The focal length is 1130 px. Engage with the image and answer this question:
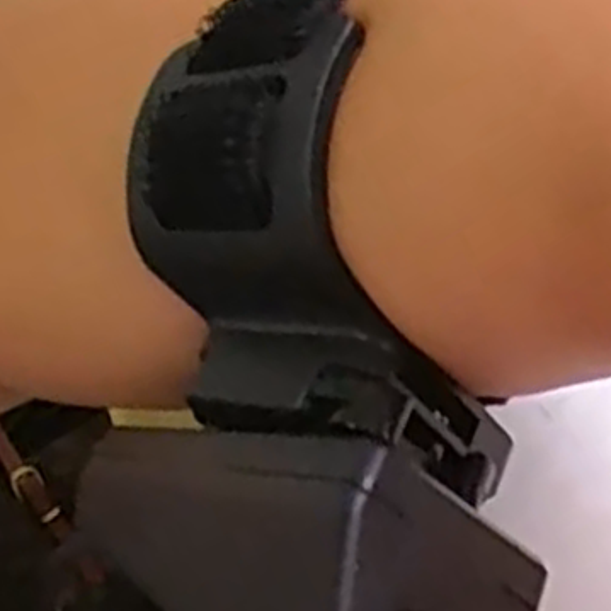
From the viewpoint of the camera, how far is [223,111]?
0.145 m

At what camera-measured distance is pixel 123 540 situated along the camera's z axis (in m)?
1.025

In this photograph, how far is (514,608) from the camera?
142 mm

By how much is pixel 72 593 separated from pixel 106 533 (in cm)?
5.7

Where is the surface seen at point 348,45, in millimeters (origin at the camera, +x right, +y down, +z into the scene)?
(5, -32, 139)

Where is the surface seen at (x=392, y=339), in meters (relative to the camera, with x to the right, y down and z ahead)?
(0.011, 0.004, 0.148)

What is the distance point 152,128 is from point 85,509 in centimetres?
90.1

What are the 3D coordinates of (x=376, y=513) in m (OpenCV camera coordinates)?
(0.008, 0.023, 0.131)

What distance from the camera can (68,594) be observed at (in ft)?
3.359

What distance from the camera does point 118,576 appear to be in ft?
3.409

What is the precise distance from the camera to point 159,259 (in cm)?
16.3

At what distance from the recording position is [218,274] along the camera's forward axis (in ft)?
0.520

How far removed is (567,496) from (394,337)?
0.056 meters

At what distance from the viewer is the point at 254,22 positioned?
0.486ft

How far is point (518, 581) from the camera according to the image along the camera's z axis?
0.142 meters

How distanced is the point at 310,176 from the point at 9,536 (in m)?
0.928
